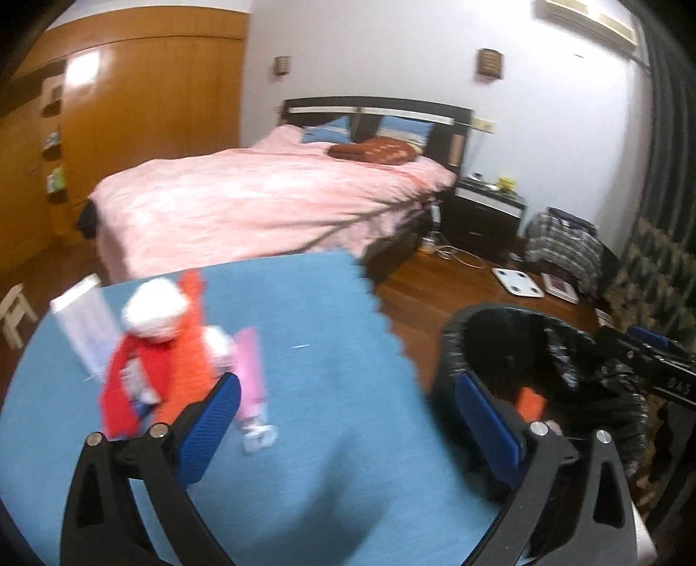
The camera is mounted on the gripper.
Question: Compute the depth of the pink quilt at (261, 196) in camera coordinates. (in millimeters) Return JSON.
Answer: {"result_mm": 672}

Question: Which sits further from the lens, the white crumpled wad at (154, 306) or the blue table at (330, 392)? Return JSON.
Answer: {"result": "blue table"}

Question: For this image, determine the depth of the white scale at (517, 283). (in millimeters) Return JSON.
Answer: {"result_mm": 1441}

